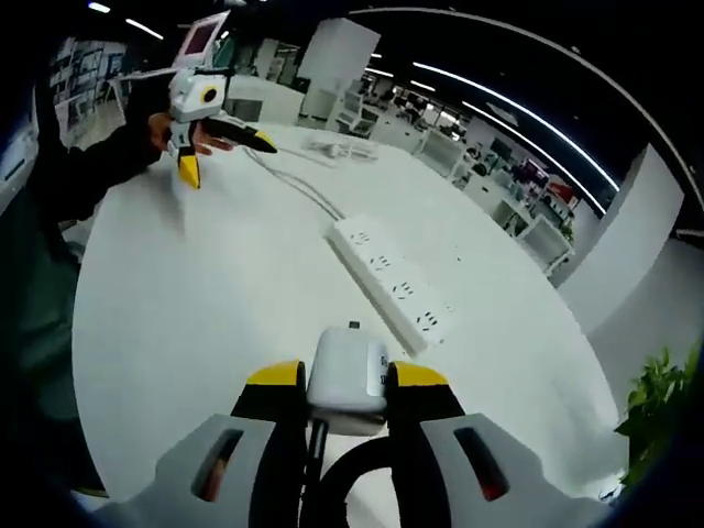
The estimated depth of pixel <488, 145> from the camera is 400 cm.
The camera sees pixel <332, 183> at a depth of 47 cm.
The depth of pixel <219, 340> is 16 cm.
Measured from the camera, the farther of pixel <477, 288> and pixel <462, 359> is pixel <477, 288>.
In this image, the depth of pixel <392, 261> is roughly 30 cm.
